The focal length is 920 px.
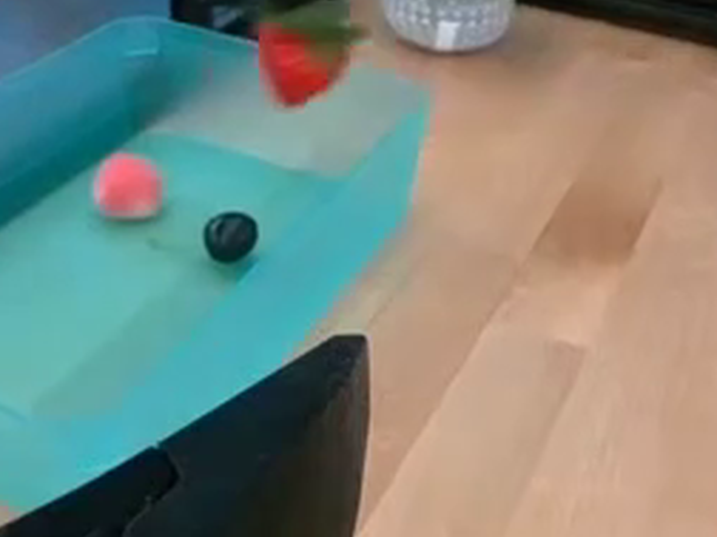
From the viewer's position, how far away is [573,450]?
1.174 ft

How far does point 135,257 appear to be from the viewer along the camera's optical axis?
0.46 metres

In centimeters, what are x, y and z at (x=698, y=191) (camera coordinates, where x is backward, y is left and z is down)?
(-50.6, -19.5, -4.4)

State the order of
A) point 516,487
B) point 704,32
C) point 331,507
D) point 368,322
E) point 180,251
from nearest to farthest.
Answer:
point 331,507 < point 516,487 < point 368,322 < point 180,251 < point 704,32

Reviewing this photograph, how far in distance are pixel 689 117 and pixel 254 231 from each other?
30.2 cm

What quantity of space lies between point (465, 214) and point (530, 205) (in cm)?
3.7

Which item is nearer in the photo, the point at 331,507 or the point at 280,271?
the point at 331,507

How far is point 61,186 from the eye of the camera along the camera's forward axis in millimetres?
501

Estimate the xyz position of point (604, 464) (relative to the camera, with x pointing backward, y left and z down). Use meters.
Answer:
(-0.352, -0.096, 0.077)

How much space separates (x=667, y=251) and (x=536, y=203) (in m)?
0.08

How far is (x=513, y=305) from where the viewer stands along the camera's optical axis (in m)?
0.43

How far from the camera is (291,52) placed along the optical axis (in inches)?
12.18

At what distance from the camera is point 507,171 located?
20.55 inches

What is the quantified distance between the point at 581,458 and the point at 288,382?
0.930ft

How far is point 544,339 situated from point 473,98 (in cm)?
23.1

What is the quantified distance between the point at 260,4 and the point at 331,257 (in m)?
0.13

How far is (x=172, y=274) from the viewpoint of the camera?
448mm

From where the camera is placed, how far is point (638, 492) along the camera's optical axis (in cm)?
34.0

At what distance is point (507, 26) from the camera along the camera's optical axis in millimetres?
680

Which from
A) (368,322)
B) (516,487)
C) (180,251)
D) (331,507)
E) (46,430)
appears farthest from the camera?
(180,251)

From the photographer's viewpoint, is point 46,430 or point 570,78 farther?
point 570,78

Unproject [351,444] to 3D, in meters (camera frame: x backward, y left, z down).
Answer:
(-0.102, 0.000, 0.019)

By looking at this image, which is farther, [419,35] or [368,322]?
[419,35]
